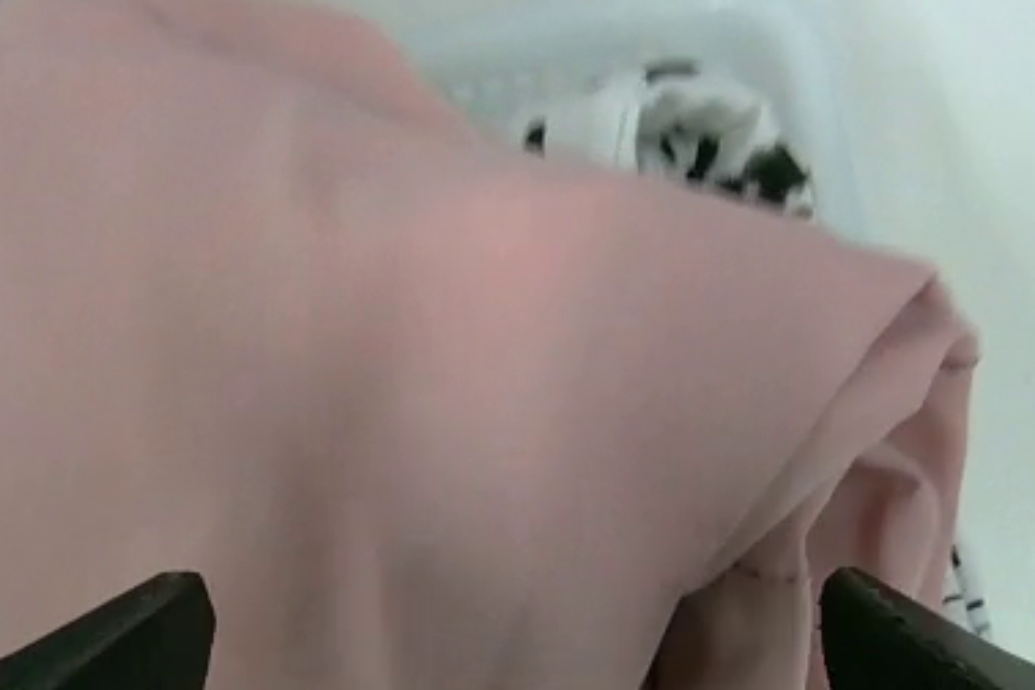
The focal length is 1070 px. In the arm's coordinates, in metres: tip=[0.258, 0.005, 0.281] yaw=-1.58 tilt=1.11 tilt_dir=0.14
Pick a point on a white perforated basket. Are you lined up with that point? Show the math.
White perforated basket: at (748, 31)
Spot straight below the gripper: (525, 602)
Offset right in the image ≈ 0.028 m
Offset up in the image ≈ 0.182 m
Image right, in the arm's axes = (cos(yaw), sin(yaw)) = (cos(-1.58), sin(-1.58)) = (-0.009, -1.000)
Image up, in the arm's axes = (-sin(yaw), cos(yaw)) = (1.000, -0.009)
Move = offset right * image right + offset up * image up = 0.028 * (-0.009, -1.000) + 0.182 * (1.000, -0.009) = (0.182, -0.030) m
Goal = tip + move = (0.258, 0.005) + (0.182, -0.030) = (0.440, -0.025) m
Length of the move = sqrt(0.182^2 + (-0.030)^2) = 0.184 m
Lined up (within 0.02 m)? 0.184 >= 0.02, so no
